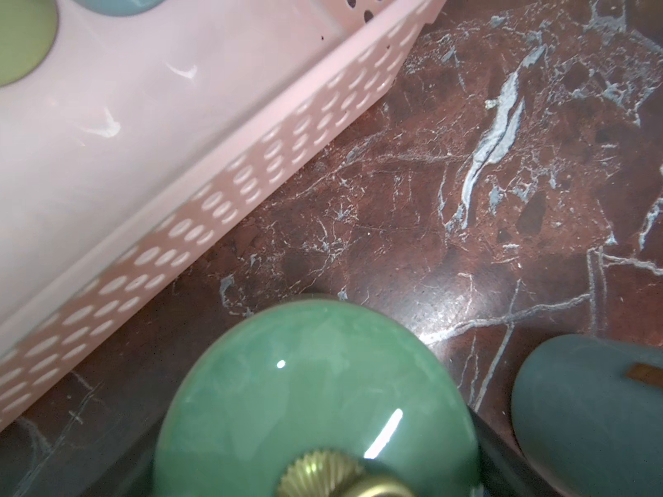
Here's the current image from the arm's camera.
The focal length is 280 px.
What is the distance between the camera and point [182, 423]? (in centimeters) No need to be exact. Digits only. 6
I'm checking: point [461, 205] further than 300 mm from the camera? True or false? False
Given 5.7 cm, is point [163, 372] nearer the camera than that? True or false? False
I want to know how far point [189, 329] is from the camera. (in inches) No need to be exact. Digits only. 6
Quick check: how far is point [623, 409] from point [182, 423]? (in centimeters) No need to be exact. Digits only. 16
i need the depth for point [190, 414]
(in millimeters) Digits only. 63
